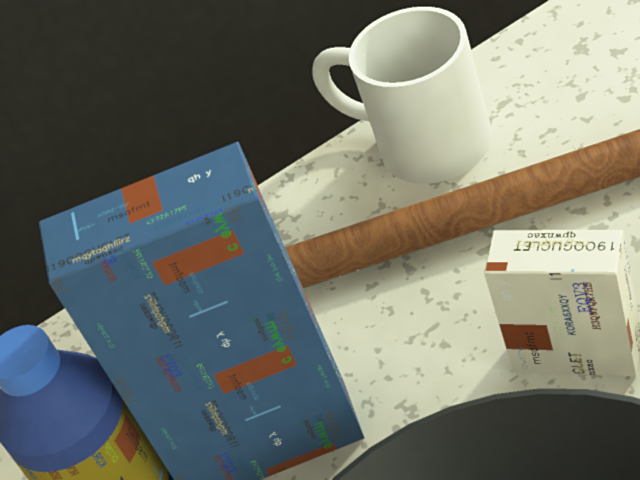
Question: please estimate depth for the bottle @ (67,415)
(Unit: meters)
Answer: 0.625 meters.

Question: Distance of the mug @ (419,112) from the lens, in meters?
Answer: 0.765 meters.

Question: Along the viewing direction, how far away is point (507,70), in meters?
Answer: 0.852 meters.

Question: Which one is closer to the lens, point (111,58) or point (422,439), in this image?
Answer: Point (422,439).

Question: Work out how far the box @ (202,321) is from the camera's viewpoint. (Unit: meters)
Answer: 0.612 meters.

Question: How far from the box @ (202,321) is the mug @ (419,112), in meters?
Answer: 0.214 meters.

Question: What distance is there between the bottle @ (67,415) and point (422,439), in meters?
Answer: 0.161 meters.

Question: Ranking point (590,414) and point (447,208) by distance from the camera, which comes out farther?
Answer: Point (447,208).

